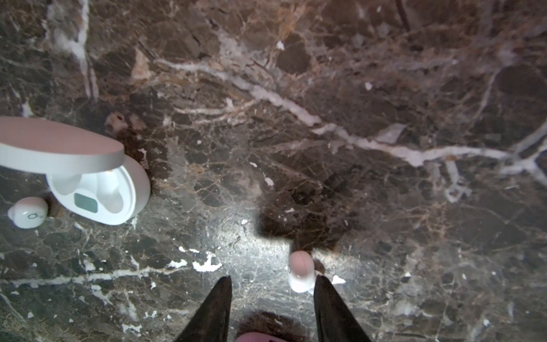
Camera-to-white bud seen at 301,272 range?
Around 10.4 centimeters

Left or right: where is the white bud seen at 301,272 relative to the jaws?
Right

